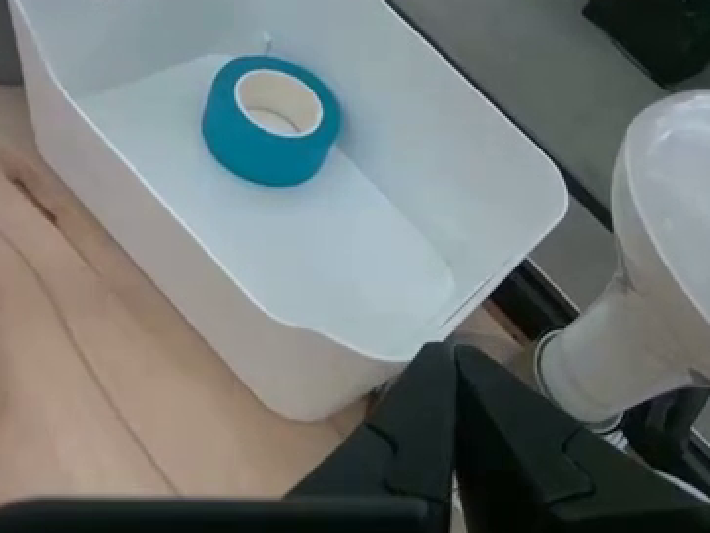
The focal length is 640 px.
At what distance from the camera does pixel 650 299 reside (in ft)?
0.449

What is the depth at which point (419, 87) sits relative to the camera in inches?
11.29

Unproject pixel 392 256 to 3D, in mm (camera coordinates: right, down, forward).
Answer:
(19, -5, 311)

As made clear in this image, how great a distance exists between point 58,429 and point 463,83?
205mm

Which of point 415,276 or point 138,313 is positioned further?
point 415,276

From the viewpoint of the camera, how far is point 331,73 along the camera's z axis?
31.5cm

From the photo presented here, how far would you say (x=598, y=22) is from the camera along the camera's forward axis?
2.486 m

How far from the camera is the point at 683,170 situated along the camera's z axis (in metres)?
0.143

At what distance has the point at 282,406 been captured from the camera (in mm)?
245

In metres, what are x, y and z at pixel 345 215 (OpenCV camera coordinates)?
(-0.004, -0.025, 0.315)

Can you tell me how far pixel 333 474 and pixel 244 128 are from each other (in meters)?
0.241

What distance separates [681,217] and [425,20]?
6.738 ft

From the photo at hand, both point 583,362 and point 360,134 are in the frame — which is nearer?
point 583,362

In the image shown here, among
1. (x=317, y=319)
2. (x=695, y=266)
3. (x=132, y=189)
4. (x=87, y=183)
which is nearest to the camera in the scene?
(x=695, y=266)

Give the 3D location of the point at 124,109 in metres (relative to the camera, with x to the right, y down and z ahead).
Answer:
(-0.105, -0.073, 0.301)

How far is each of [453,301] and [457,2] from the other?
2.100 m

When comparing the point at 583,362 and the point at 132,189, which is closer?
the point at 583,362

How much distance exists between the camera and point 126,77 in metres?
0.305

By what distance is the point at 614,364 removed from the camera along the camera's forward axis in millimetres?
184

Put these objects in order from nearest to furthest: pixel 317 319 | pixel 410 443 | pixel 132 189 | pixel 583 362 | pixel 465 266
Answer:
pixel 410 443 → pixel 583 362 → pixel 132 189 → pixel 317 319 → pixel 465 266

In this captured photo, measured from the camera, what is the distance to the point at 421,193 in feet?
1.029

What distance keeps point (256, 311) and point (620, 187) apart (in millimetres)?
117

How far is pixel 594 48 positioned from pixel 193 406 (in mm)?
2495
